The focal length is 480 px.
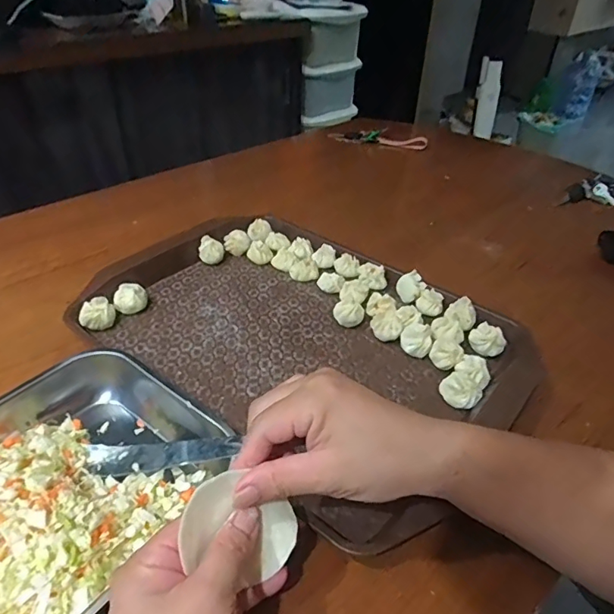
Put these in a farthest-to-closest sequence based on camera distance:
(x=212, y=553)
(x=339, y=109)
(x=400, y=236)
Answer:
(x=339, y=109) > (x=400, y=236) > (x=212, y=553)

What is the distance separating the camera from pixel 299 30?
168.4 centimetres

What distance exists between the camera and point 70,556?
0.923 feet

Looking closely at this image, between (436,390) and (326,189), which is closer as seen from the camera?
(436,390)

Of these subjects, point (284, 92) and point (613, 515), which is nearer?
point (613, 515)

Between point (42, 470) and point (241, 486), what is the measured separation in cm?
15.9

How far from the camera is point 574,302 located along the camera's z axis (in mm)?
661

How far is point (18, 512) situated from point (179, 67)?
1539 mm

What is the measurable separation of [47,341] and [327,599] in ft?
1.17

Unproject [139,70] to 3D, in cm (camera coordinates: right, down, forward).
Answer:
(-50.0, -70.4, 142.9)

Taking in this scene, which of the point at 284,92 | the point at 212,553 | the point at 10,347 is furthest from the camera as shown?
the point at 284,92

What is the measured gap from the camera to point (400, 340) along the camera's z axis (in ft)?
1.53

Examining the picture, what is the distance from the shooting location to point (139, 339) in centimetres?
47.2

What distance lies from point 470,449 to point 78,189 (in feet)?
4.73

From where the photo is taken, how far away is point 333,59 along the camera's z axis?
6.288 ft

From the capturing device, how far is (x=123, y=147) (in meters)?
1.48

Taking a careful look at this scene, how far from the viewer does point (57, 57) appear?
4.182 ft

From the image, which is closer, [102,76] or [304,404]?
[304,404]

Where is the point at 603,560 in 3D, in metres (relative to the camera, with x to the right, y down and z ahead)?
(0.172, 0.147, 0.277)

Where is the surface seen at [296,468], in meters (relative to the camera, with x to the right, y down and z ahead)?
(-0.006, 0.089, 0.263)

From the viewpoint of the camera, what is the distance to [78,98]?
4.423 ft

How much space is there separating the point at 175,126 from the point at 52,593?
156.6 cm

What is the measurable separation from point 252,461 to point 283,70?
5.717 feet
